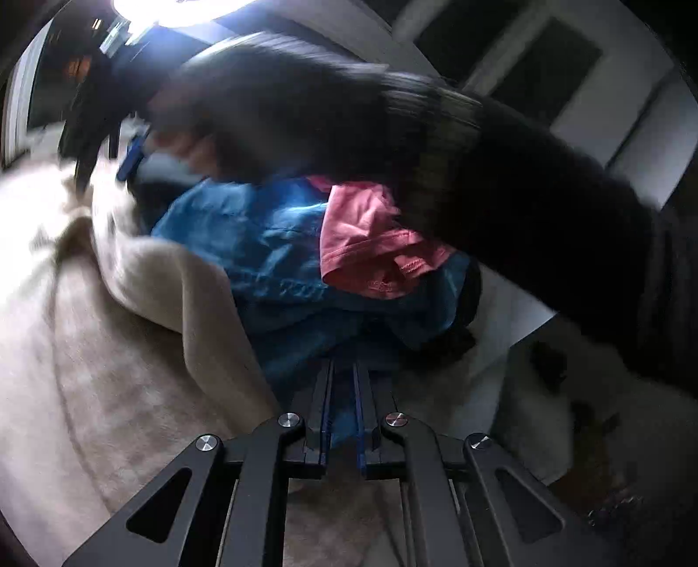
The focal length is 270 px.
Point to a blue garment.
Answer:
(261, 245)

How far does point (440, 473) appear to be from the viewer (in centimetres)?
5.0

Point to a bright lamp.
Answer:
(174,7)

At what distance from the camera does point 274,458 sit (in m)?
0.06

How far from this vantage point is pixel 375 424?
77 millimetres

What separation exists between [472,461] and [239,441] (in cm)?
6.8

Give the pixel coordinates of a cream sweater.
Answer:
(143,279)

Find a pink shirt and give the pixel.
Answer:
(370,245)

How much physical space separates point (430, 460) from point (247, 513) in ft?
0.15

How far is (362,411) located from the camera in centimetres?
8.3

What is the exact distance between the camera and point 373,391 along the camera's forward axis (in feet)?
0.31

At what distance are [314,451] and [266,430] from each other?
1.5cm

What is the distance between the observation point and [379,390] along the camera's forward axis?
96 mm

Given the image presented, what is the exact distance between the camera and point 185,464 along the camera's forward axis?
5.0 centimetres

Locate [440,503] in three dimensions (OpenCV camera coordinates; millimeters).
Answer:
(20, 48, 42)

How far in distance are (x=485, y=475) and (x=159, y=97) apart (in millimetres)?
164

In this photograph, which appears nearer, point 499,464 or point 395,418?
point 499,464

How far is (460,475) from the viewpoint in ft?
0.19

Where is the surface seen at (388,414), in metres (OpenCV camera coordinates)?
(0.013, 0.043, 0.080)

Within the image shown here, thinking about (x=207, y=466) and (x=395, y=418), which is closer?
(x=207, y=466)
